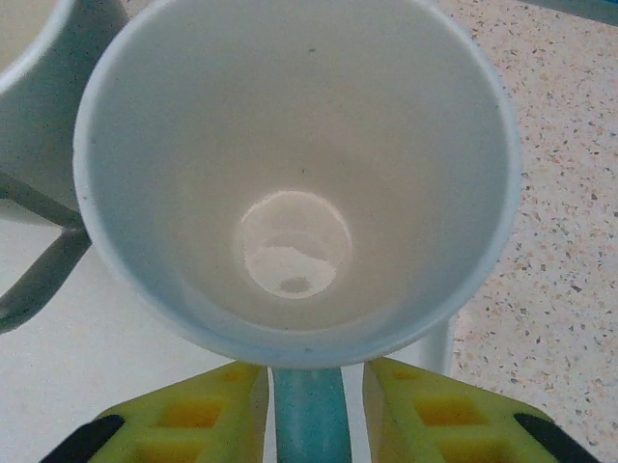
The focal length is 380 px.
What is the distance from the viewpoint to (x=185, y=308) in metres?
0.070

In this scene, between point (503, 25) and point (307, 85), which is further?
point (503, 25)

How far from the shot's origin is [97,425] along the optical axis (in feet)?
0.198

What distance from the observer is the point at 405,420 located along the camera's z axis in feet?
0.202

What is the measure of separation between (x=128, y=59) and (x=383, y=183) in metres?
0.073

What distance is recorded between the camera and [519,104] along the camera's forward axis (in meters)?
0.200

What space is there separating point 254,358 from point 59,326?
0.138 m

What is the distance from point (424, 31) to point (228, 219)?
84 mm

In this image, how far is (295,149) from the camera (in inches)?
4.87

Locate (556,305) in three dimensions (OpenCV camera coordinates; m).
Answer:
(0.115, 0.033, 0.175)

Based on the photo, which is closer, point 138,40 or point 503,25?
point 138,40

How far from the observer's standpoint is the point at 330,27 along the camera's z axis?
0.085 meters

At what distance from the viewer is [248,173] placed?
12.8 centimetres

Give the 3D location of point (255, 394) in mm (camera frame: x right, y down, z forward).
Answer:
(-11, 32, 75)

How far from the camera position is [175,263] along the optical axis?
0.091 m

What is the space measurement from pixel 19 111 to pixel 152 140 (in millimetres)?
25

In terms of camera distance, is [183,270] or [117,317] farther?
[117,317]

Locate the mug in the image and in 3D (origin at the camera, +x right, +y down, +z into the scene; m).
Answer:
[290, 145], at (-0.007, -0.029, 0.122)
